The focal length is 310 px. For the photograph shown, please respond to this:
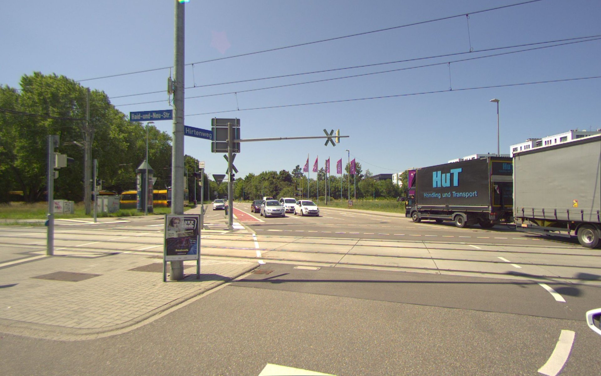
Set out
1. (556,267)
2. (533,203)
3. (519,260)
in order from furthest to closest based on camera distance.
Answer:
(533,203)
(519,260)
(556,267)

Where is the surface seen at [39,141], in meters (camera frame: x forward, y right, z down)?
(40.27, -34.38, -6.06)

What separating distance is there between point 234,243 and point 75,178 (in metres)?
49.1

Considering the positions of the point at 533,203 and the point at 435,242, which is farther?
the point at 533,203

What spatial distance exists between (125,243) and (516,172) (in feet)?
54.0

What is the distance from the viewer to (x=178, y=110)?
20.2 ft

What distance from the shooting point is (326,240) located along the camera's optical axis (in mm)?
11744

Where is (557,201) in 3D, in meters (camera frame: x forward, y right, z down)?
(11.73, 9.70, 0.41)

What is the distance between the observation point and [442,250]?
31.3ft

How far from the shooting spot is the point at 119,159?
177 ft

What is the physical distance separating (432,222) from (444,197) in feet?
5.53

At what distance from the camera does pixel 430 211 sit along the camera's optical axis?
2071 cm

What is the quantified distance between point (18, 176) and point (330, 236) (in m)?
64.0

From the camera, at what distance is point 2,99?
39361mm

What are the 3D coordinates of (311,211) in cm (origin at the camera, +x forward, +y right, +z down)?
(2831, 81, 186)

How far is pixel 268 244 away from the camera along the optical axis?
35.6ft

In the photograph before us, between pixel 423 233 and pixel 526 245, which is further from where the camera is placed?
pixel 423 233

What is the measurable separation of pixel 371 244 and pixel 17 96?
5286cm

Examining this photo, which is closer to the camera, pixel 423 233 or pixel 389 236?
pixel 389 236

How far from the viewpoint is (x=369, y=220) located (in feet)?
67.3

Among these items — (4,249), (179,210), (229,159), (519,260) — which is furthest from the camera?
(229,159)

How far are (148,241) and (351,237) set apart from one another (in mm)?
7856

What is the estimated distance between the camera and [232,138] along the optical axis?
1938cm
